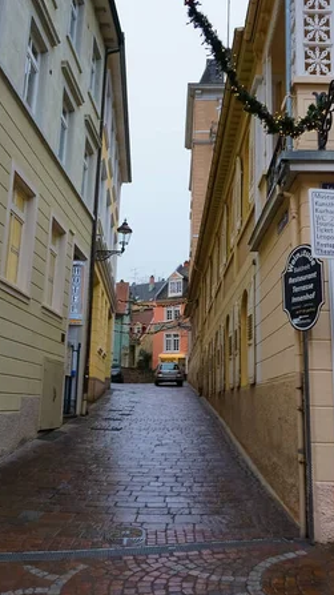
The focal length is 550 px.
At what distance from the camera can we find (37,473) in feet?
25.7

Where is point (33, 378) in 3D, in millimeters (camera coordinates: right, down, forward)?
(-2556, 1558, 10414)

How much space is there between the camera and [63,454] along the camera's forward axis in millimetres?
9211

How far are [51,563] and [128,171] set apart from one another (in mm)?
27667

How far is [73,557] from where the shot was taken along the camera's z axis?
15.4ft

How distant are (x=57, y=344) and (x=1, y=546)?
24.9 ft

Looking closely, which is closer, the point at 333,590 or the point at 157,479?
the point at 333,590

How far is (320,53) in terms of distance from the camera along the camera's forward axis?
6449 mm

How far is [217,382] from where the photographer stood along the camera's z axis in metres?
16.0

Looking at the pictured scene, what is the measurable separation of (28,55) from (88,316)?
7.56 meters

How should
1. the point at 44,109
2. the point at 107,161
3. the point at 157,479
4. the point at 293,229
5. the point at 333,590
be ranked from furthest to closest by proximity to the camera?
the point at 107,161, the point at 44,109, the point at 157,479, the point at 293,229, the point at 333,590

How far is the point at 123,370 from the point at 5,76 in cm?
3832

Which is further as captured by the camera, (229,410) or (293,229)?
(229,410)

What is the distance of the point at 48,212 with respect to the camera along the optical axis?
1121 centimetres

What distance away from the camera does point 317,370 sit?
550 centimetres

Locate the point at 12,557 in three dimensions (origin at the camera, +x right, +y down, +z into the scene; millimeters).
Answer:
(-1323, 2222, 4651)

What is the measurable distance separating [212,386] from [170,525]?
12687mm

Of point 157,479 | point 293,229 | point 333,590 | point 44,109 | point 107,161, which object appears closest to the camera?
point 333,590

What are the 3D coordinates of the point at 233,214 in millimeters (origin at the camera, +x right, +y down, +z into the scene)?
(1565, -1947, 12946)

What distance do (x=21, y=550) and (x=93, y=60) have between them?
15.0 meters

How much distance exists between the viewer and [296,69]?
20.9ft

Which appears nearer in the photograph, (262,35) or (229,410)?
(262,35)

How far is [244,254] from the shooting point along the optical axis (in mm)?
10591
